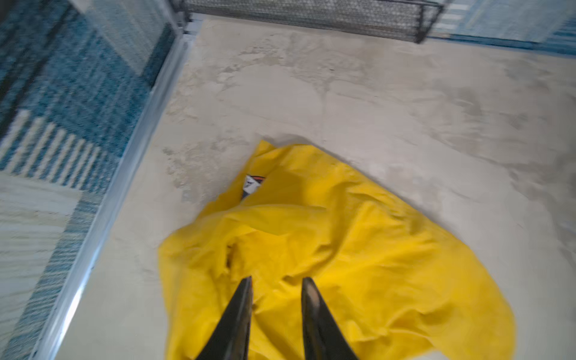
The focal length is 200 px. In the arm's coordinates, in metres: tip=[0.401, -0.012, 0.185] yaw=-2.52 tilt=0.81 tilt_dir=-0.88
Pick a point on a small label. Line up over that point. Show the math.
Small label: pixel (252, 185)
Going straight down, the gripper lands at: (283, 269)
Offset right in the image ≈ -0.039 m
Offset up in the image ≈ 0.090 m
Image right, in the arm's axes = (cos(yaw), sin(yaw)) = (cos(-2.52), sin(-2.52)) = (-0.813, -0.582)
Image up, in the arm's axes = (-sin(yaw), cos(yaw)) = (0.582, -0.813)
Move = offset right × image right + offset up × image up = -0.039 × (-0.813, -0.582) + 0.090 × (0.582, -0.813) = (0.084, -0.050) m
Target = tip + move = (0.401, -0.012) + (0.084, -0.050) = (0.485, -0.062) m
Distance to move = √(0.084² + (-0.050)²) = 0.098 m
Lined up to begin with (within 0.02 m)? 0.098 ≥ 0.02, so no
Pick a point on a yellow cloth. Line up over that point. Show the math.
Yellow cloth: pixel (343, 249)
Going straight down, the gripper lands at: (283, 269)
Offset right in the image ≈ 0.063 m
Offset up in the image ≈ 0.016 m
Image right, in the arm's axes = (cos(yaw), sin(yaw)) = (cos(-2.52), sin(-2.52)) = (-0.813, -0.582)
Image up, in the arm's axes = (-sin(yaw), cos(yaw)) = (0.582, -0.813)
Move = offset right × image right + offset up × image up = 0.063 × (-0.813, -0.582) + 0.016 × (0.582, -0.813) = (-0.042, -0.050) m
Target = tip + move = (0.401, -0.012) + (-0.042, -0.050) = (0.359, -0.062) m
Distance to move = √((-0.042)² + (-0.050)²) = 0.065 m
Lined up to begin with (within 0.02 m)? 0.065 ≥ 0.02, so no
